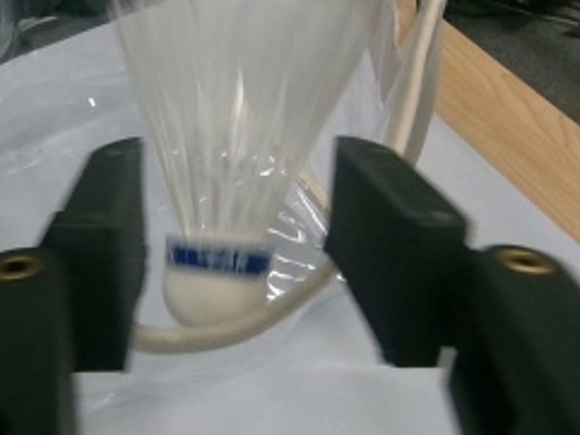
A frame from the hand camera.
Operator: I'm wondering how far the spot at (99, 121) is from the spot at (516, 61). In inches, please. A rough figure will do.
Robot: Estimated: 51 inches.
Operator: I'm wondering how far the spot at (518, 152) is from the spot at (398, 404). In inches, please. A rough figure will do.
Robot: Estimated: 9 inches.
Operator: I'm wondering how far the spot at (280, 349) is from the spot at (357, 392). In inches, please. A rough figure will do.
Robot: Estimated: 2 inches.
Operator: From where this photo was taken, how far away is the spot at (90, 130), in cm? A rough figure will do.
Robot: Approximately 38 centimeters.
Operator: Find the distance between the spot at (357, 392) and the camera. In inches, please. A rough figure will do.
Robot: The depth is 12 inches.
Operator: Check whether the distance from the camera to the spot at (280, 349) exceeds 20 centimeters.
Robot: Yes.
